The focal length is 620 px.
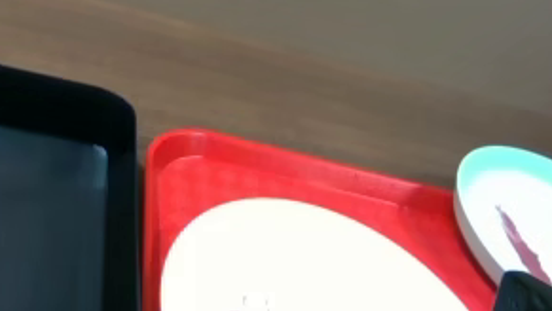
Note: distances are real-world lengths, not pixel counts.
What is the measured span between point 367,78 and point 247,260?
0.353 metres

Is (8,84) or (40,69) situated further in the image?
(40,69)

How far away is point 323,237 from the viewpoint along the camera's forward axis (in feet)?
1.283

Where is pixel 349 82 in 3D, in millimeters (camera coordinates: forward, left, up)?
(637, -73, 75)

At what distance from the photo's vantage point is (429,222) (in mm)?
477

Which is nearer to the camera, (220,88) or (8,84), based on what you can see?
(8,84)

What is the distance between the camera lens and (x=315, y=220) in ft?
1.292

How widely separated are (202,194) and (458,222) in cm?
18.4

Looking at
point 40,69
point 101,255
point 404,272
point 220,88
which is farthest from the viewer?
point 220,88

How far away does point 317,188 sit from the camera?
0.453m

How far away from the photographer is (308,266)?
0.378 metres

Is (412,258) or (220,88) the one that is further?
(220,88)

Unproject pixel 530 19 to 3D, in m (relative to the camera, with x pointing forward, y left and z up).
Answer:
(0.700, -0.272, 0.149)

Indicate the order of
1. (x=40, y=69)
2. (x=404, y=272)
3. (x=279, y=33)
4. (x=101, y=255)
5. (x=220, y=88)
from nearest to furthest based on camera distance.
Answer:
(x=101, y=255) → (x=404, y=272) → (x=40, y=69) → (x=220, y=88) → (x=279, y=33)

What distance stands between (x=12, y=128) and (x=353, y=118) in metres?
0.310

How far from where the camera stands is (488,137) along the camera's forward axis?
2.156 feet

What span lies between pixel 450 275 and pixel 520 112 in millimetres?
382

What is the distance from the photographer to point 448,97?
70.6 cm

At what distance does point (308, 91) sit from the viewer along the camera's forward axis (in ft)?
1.904

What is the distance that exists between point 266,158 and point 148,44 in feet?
0.572

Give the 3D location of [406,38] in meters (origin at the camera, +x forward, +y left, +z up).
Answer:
(0.683, -0.139, 0.127)

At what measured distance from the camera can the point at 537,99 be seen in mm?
771

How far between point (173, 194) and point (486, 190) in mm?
256
